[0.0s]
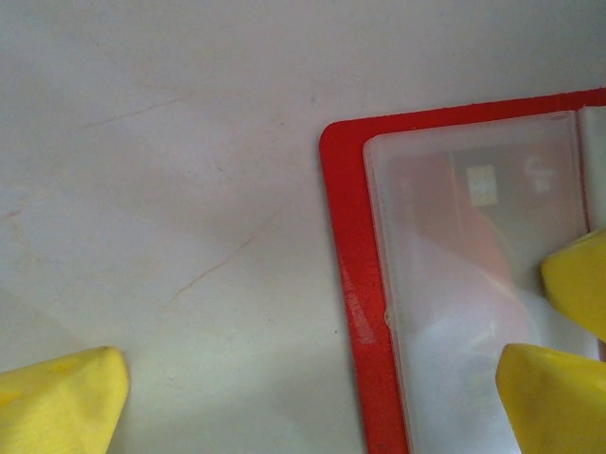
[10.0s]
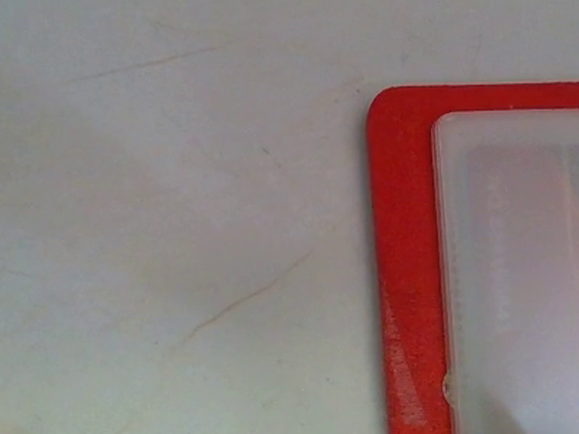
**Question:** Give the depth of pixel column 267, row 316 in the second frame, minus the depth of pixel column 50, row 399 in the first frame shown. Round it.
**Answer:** 3 centimeters.

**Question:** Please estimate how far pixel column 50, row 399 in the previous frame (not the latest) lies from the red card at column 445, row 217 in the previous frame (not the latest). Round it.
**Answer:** Roughly 10 centimeters.

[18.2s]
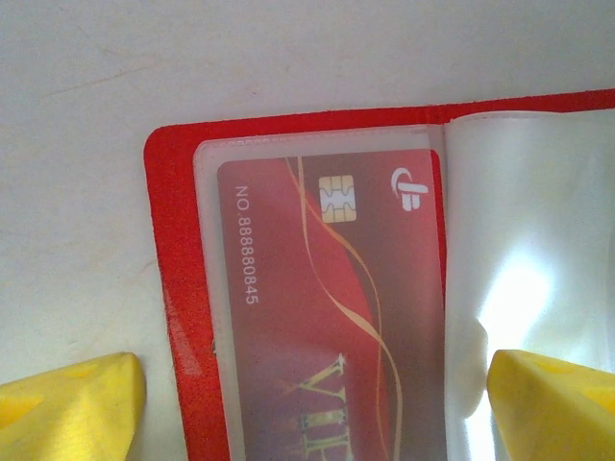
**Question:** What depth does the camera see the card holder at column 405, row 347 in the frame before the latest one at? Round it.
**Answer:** Roughly 10 centimeters.

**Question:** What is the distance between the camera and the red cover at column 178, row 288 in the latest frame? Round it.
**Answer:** Roughly 9 centimeters.

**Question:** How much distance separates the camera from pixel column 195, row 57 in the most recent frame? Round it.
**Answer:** Roughly 10 centimeters.

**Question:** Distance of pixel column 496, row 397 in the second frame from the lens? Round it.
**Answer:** Roughly 10 centimeters.

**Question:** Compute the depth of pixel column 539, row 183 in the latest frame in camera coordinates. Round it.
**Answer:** Roughly 11 centimeters.

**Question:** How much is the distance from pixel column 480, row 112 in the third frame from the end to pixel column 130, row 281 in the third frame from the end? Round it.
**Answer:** Roughly 11 centimeters.

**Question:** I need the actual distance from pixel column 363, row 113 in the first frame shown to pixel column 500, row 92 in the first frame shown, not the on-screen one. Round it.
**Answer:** Roughly 4 centimeters.

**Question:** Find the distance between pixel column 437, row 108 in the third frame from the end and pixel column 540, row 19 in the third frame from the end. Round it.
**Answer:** Roughly 4 centimeters.

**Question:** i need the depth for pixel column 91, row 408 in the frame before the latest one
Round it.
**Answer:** Roughly 9 centimeters.

